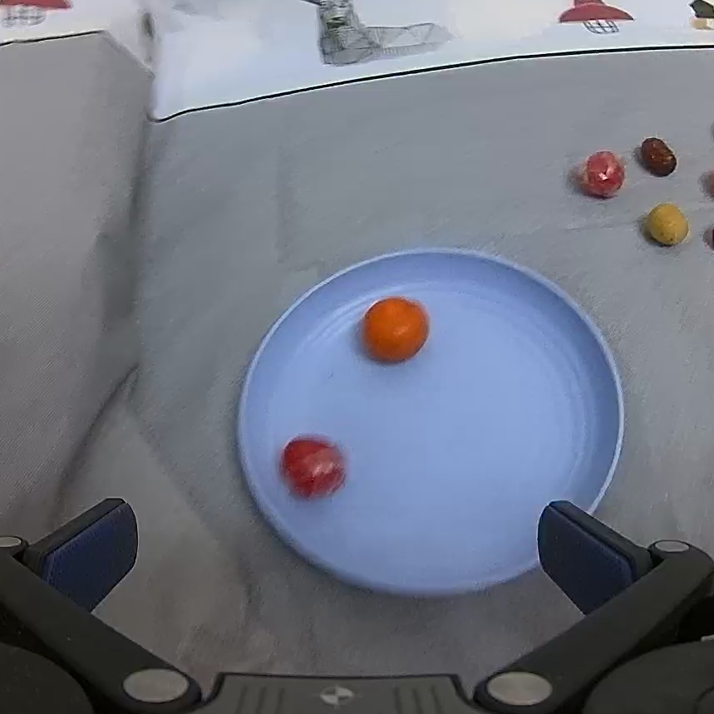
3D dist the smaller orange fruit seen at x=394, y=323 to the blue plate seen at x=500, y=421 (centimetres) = 7.8
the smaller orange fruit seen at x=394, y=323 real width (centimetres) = 3.6
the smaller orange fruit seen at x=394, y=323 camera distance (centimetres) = 33.6
